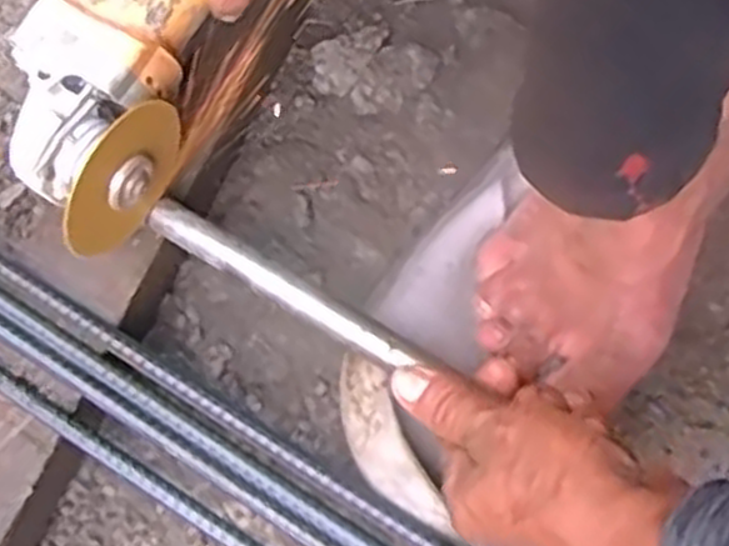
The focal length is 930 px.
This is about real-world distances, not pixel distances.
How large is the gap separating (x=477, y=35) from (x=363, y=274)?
187 mm

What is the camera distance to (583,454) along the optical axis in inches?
14.39

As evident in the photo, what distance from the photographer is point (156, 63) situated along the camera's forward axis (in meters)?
0.44

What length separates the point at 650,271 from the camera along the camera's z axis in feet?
1.53

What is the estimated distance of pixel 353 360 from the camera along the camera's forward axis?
0.47m

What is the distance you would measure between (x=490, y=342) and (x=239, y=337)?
0.449ft

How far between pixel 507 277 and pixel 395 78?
159 millimetres

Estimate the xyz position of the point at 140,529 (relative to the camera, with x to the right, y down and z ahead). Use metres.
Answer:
(-0.118, 0.131, 0.497)

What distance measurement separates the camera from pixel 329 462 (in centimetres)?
50.3

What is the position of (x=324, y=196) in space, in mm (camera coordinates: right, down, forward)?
(-24, -46, 542)

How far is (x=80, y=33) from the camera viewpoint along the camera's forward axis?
420 millimetres

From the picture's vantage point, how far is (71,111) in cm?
42.3

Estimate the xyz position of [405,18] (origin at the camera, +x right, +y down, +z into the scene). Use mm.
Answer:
(27, -170, 602)

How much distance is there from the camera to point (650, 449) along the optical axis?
1.691 ft

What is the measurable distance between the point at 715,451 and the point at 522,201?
0.17 m

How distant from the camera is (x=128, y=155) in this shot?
425 millimetres
